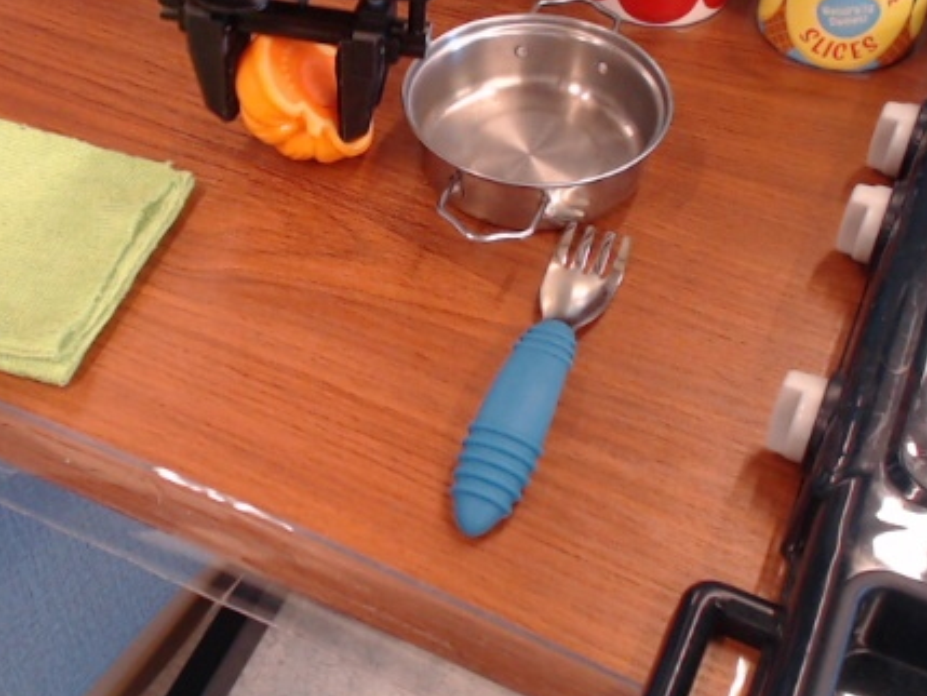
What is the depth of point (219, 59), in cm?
48.4
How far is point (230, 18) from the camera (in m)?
0.482
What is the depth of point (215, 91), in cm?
49.6
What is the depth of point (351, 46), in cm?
46.5
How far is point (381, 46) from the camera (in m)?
0.464
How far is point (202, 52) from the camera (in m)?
0.484
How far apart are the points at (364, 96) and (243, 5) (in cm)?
5.5
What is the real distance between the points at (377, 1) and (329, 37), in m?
0.022
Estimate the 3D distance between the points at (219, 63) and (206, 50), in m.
0.007
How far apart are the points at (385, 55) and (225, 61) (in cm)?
6.3
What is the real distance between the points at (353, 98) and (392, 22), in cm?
3.1
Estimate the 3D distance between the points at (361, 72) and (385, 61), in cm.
1.0
